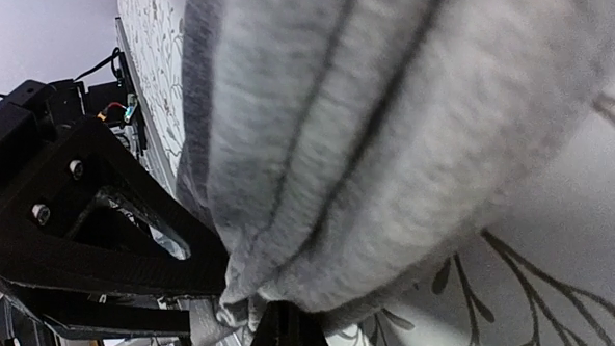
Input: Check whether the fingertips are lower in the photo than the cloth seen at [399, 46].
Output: yes
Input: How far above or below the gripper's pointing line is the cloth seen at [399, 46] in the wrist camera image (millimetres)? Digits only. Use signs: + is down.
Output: -76
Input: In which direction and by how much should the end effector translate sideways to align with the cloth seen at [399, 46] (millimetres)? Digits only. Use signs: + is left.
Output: -19
